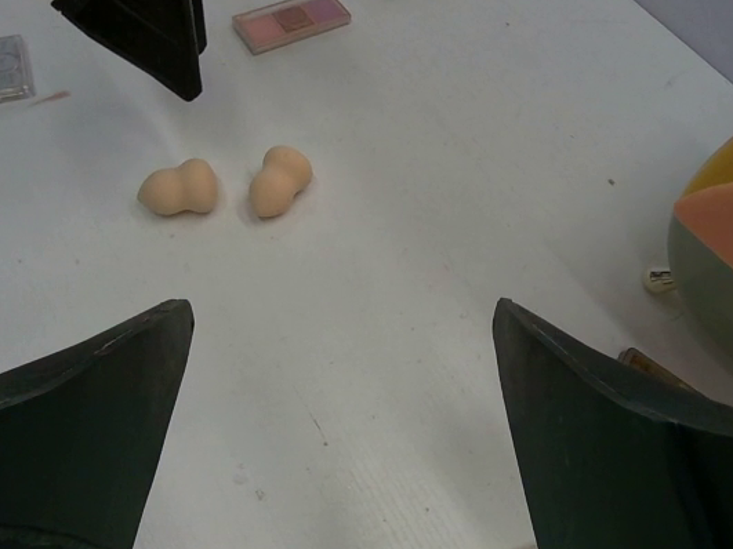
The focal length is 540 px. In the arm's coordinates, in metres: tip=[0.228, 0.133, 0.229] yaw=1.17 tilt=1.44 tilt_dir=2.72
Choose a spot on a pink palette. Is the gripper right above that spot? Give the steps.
Pink palette: pixel (271, 26)
Where the gripper would land: (305, 464)
Gap right in the image ≈ -0.057 m
Gap up in the image ≈ 0.384 m
Image right, in the arm's axes = (cos(yaw), sin(yaw)) = (cos(1.17), sin(1.17)) = (0.390, 0.921)
Image up, in the arm's axes = (-sin(yaw), cos(yaw)) = (-0.921, 0.390)
Move = gap right × image right + gap up × image up = -0.057 × (0.390, 0.921) + 0.384 × (-0.921, 0.390) = (-0.376, 0.097) m
Goal = tip + move = (0.228, 0.133) + (-0.376, 0.097) = (-0.148, 0.230) m
Distance to move = √((-0.376)² + 0.097²) = 0.388 m
Lined up (within 0.02 m)? 0.388 ≥ 0.02, so no
